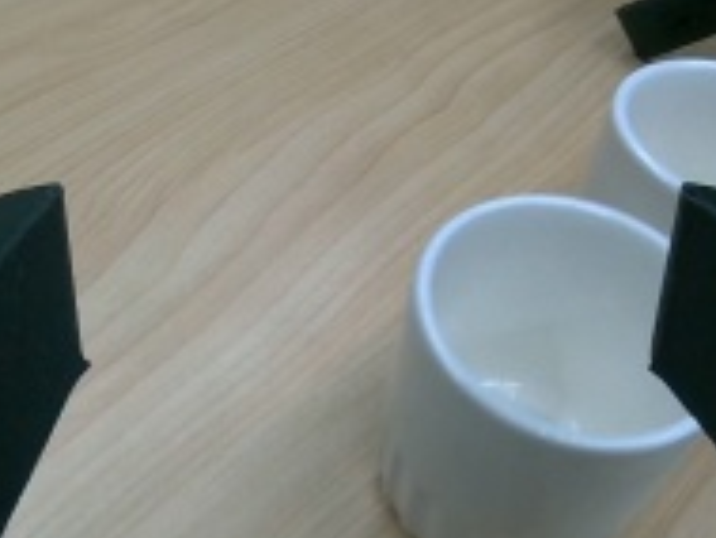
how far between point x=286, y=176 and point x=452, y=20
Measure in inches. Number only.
5.0
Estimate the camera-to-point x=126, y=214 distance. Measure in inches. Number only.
10.3
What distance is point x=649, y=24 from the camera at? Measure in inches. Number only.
13.0
